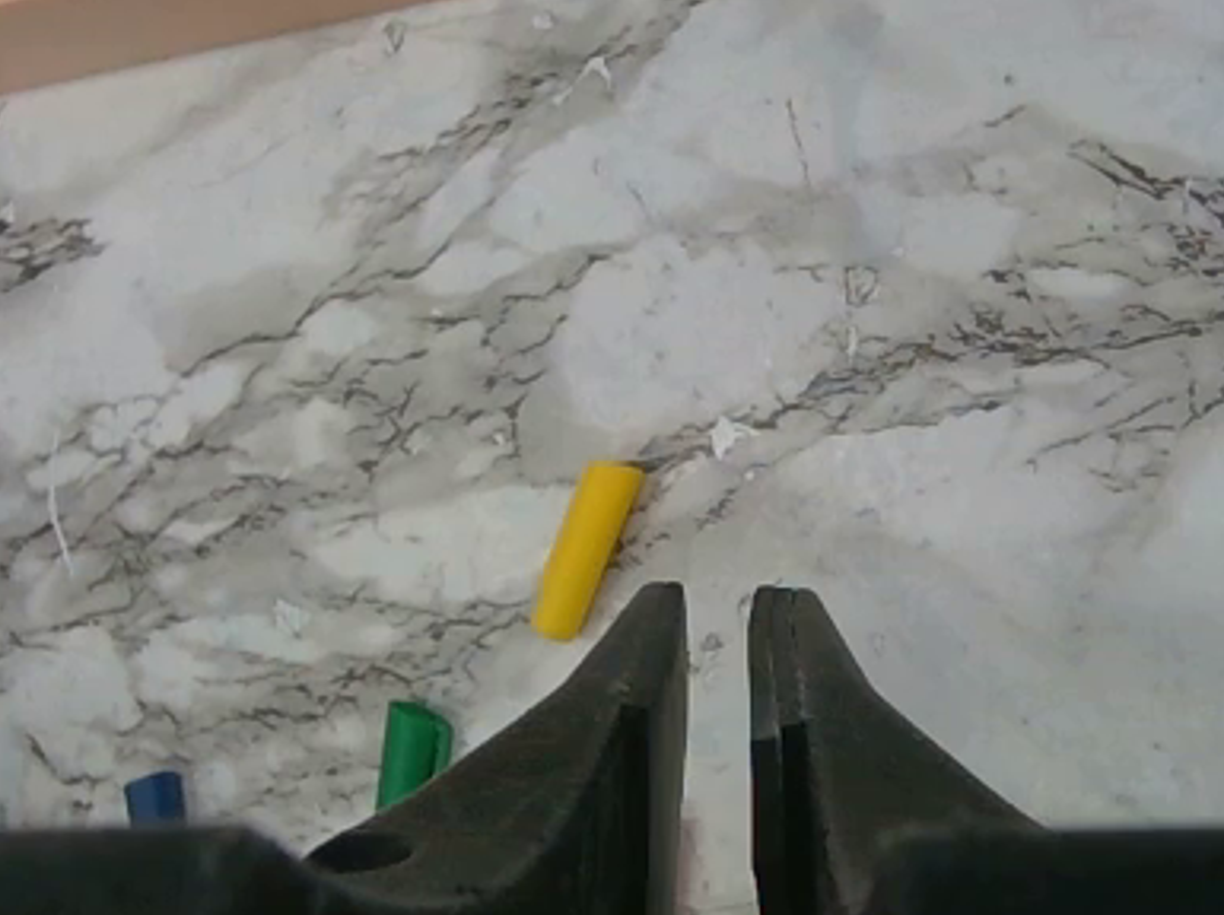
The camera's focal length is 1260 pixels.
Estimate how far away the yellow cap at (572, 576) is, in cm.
28.1
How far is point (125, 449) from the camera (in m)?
0.326
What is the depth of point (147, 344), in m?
0.326
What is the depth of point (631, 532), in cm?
27.7
